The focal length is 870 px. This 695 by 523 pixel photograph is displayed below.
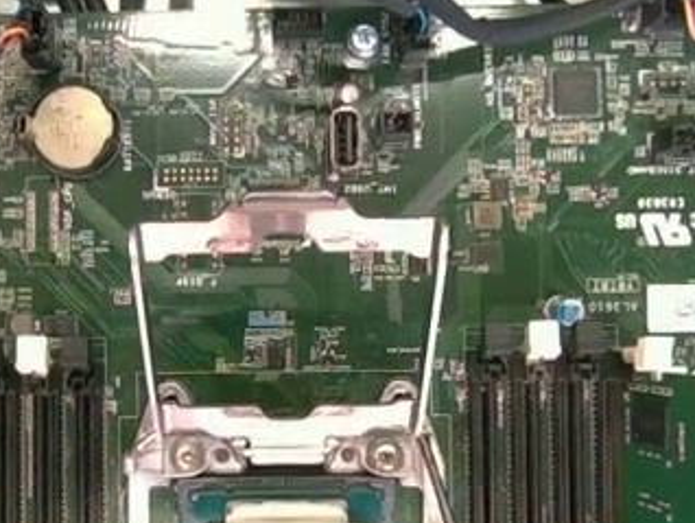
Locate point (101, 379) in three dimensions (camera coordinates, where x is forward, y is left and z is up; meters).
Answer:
(0.205, 0.060, -0.029)

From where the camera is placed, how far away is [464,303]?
0.215 m

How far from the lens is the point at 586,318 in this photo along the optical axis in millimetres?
201

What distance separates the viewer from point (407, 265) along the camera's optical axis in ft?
0.700

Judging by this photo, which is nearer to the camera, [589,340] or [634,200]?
[589,340]

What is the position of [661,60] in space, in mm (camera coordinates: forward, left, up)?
(224, -76, 49)

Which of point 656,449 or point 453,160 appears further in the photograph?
point 453,160

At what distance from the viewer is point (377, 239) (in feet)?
0.692

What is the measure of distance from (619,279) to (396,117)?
0.219ft

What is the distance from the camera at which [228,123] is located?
21.2 cm

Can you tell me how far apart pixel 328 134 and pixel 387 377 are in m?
0.060

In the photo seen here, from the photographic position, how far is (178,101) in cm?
21.1

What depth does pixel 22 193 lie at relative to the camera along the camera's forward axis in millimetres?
206

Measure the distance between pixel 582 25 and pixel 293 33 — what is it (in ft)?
0.232

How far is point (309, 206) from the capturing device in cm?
21.2

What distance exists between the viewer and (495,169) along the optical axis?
0.715ft

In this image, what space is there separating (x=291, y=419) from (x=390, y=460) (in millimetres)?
25

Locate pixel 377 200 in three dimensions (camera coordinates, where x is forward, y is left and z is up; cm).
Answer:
(21.4, -0.7, 1.5)

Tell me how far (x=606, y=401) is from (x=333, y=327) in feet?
0.217

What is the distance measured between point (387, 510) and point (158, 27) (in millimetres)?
130
